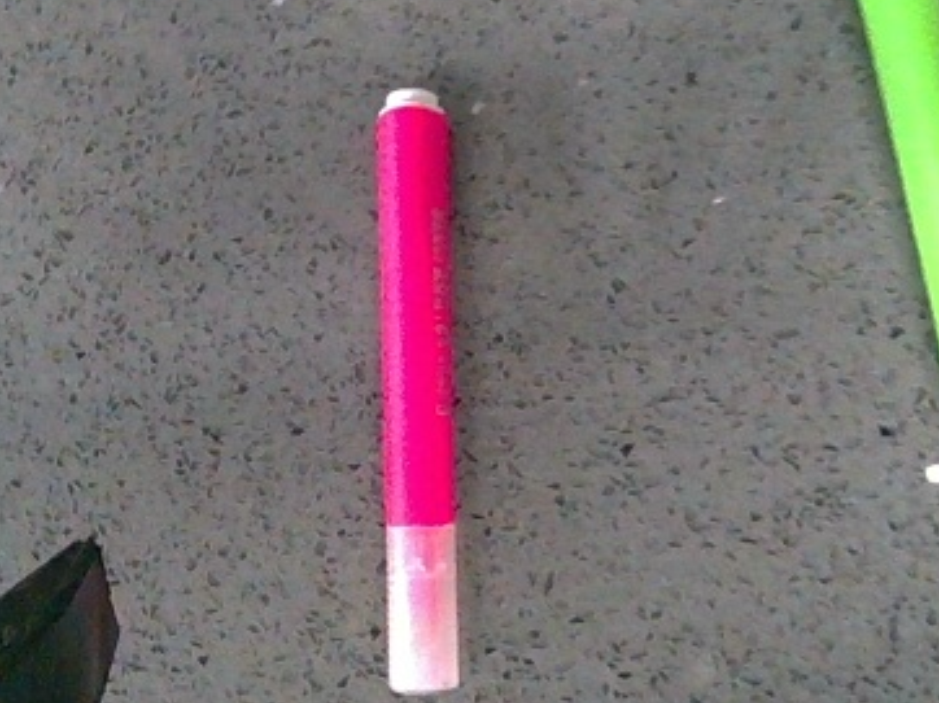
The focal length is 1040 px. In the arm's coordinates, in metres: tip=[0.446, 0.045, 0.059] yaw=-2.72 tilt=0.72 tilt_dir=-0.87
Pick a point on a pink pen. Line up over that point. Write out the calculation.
Pink pen: at (416, 149)
Where the gripper would land: (606, 544)
Error right in the picture ≈ -0.039 m
Error up in the picture ≈ 0.086 m
Picture right, in the arm's axes = (cos(yaw), sin(yaw)) = (cos(-2.72), sin(-2.72)) = (-0.912, -0.409)
Picture up, in the arm's axes = (-sin(yaw), cos(yaw)) = (0.409, -0.912)
Move = error right · picture right + error up · picture up = -0.039 · (-0.912, -0.409) + 0.086 · (0.409, -0.912) = (0.071, -0.062) m
New position = tip + move = (0.446, 0.045) + (0.071, -0.062) = (0.517, -0.017) m
Length of the move = √(0.071² + (-0.062)²) = 0.094 m
Lined up before the move (within 0.02 m)? 0.094 ≥ 0.02, so no
